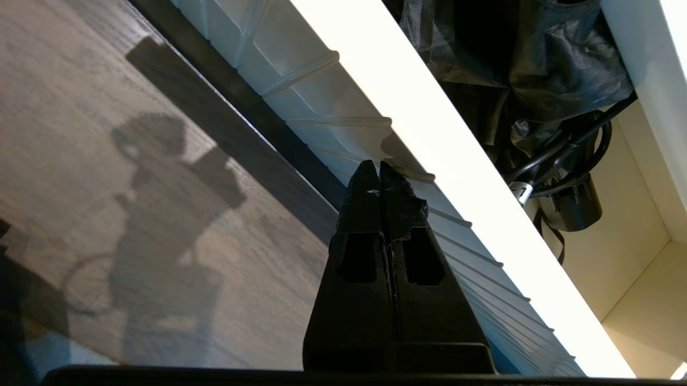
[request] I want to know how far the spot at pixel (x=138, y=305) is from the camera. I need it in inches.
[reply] About 18.6 inches
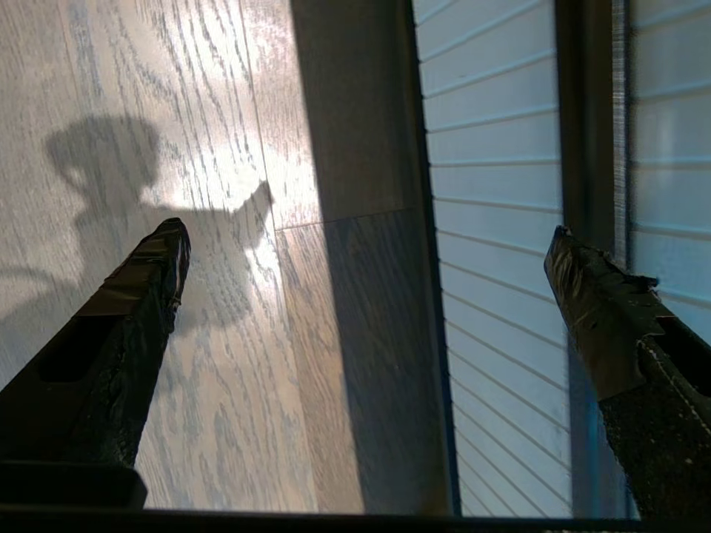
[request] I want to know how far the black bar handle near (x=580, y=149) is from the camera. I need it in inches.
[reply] About 7.0 inches
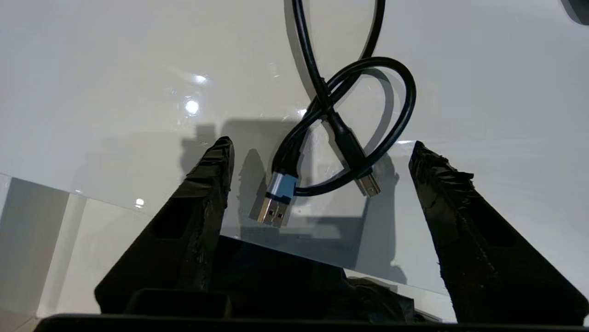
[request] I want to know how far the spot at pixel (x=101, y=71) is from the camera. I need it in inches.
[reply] About 6.3 inches
